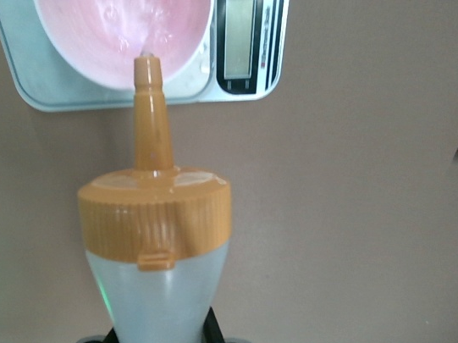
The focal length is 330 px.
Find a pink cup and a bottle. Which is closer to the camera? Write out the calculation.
Pink cup: pixel (98, 35), depth ~ 18.7 cm
Bottle: pixel (156, 216), depth ~ 9.0 cm
Comparison: 9.0 < 18.7
Closer: bottle
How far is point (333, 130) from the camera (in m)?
0.310
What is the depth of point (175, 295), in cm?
9.9
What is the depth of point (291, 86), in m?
0.284
